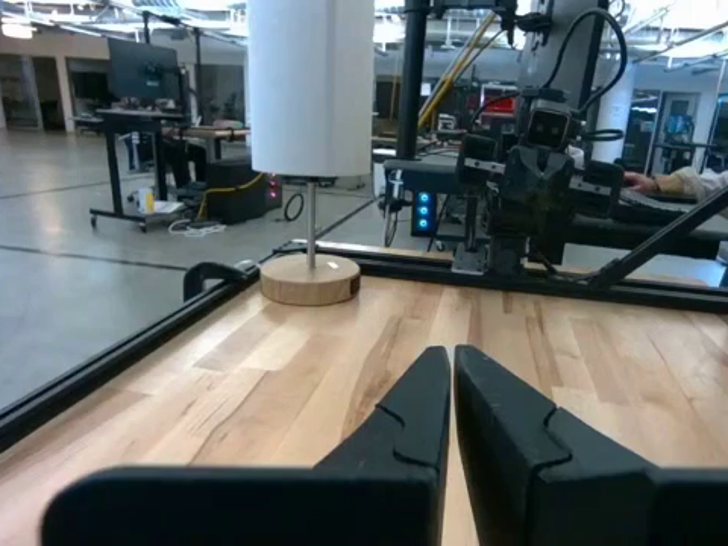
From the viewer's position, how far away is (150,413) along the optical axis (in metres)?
0.420

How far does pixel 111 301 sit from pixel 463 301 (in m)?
2.821

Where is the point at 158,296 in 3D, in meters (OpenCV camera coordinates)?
(-1.236, 0.143, 3.088)

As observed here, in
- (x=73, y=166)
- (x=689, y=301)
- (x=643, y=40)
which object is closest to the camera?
(x=689, y=301)

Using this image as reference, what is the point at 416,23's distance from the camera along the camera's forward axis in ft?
3.573

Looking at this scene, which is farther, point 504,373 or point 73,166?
point 73,166

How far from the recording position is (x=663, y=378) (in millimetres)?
488

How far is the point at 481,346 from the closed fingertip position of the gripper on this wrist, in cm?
46.7

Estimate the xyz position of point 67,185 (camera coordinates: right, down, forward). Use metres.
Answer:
(-3.166, -0.936, 5.547)

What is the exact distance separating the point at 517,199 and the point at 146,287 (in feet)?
10.142

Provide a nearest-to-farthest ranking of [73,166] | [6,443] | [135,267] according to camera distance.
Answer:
[6,443], [135,267], [73,166]

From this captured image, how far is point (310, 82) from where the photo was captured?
573mm

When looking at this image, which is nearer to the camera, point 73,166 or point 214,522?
point 214,522

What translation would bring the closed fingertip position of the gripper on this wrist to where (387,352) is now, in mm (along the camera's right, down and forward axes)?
(7, 66, 426)

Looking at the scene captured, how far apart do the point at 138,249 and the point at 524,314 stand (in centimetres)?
380.5

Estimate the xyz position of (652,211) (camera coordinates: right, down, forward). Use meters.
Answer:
(0.593, -0.126, 0.956)

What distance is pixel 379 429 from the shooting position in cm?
6.8

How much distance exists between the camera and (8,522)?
1.021 feet

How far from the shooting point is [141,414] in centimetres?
41.8

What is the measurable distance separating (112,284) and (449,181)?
2825 millimetres

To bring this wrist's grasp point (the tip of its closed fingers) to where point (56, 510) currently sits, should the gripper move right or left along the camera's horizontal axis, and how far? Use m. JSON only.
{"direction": "left", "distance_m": 0.042}

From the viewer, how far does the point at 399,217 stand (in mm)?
1409

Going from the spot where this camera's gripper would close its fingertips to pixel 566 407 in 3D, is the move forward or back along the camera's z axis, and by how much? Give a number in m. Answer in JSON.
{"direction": "forward", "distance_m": 0.328}

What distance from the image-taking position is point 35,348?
2.465m

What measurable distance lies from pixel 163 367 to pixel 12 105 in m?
7.186

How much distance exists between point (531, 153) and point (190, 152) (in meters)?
4.820
